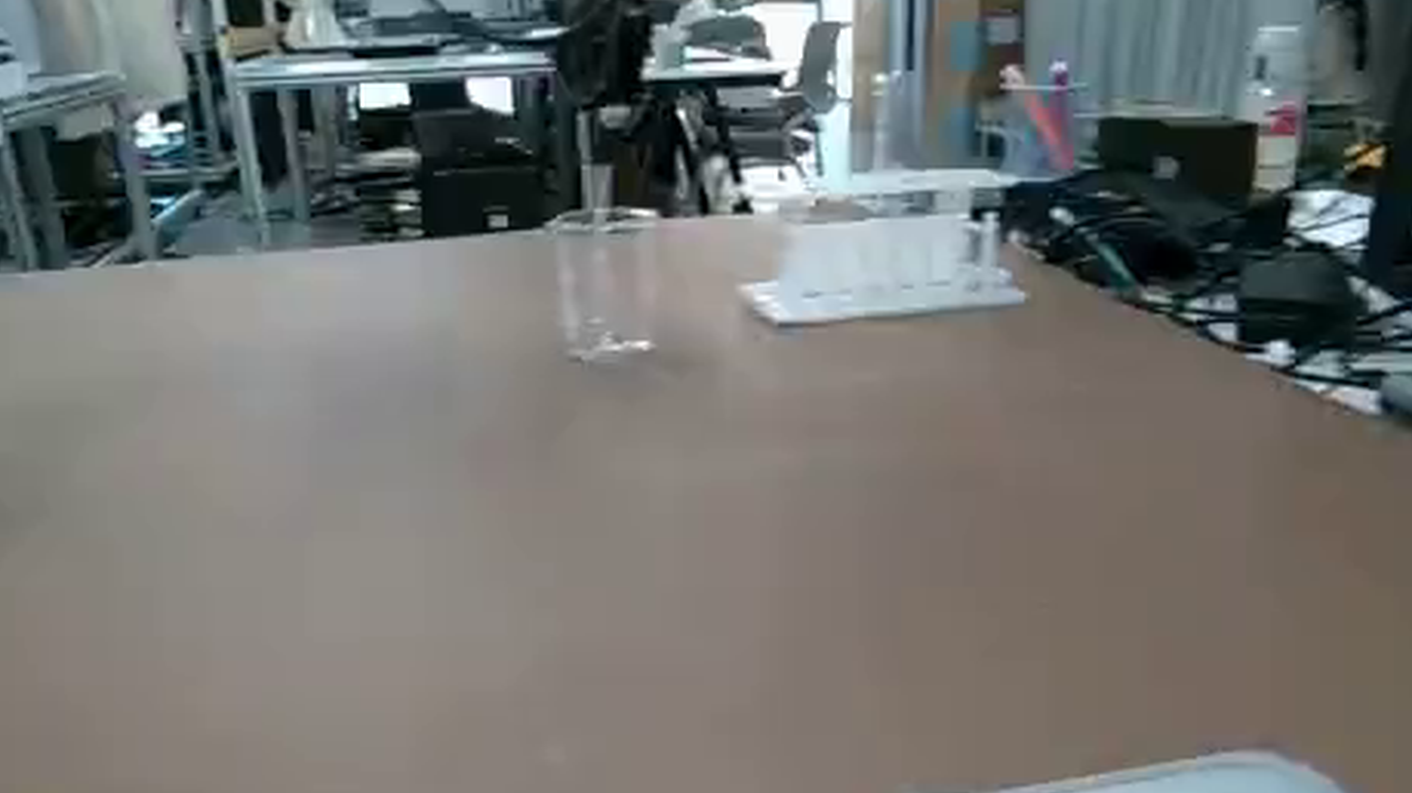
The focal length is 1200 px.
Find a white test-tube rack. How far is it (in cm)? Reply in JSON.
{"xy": [878, 265], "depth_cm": 96.1}
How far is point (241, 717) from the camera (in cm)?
45.2
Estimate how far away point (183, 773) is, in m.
0.420
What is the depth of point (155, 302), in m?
1.111
